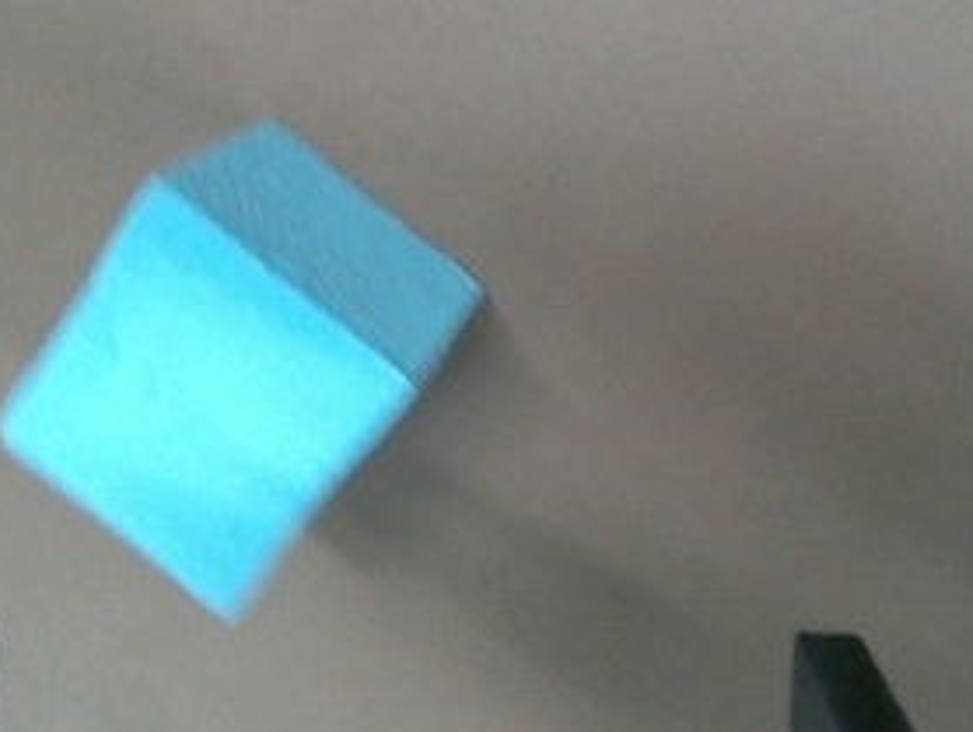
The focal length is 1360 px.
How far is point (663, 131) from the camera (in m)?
0.283
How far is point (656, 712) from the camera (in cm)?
31.1
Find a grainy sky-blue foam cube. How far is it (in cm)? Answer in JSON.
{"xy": [264, 320], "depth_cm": 24.3}
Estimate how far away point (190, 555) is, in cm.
25.6
